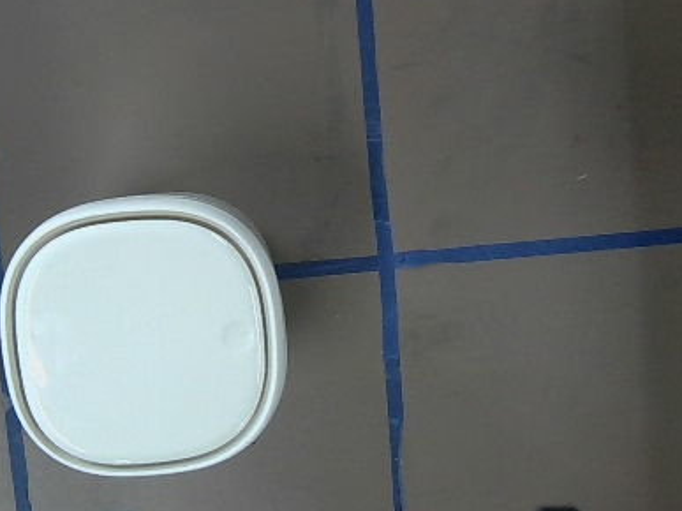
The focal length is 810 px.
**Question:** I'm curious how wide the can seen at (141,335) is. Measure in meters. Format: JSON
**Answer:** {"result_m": 0.135}

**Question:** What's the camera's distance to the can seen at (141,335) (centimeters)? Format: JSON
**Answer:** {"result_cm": 38.8}

